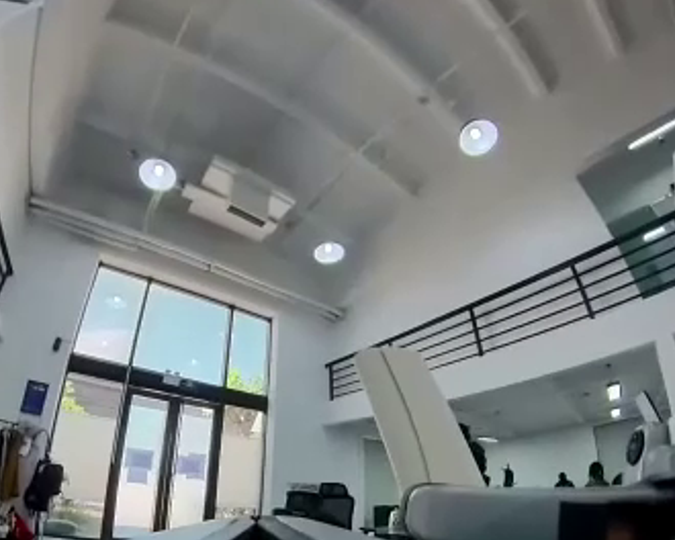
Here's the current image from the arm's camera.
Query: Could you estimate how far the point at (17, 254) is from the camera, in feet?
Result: 11.1 feet
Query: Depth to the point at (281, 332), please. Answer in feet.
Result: 21.1 feet
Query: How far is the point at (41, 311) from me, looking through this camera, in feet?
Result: 10.7 feet
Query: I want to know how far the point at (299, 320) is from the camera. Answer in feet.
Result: 22.8 feet
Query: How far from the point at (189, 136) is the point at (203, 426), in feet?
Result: 16.5 feet
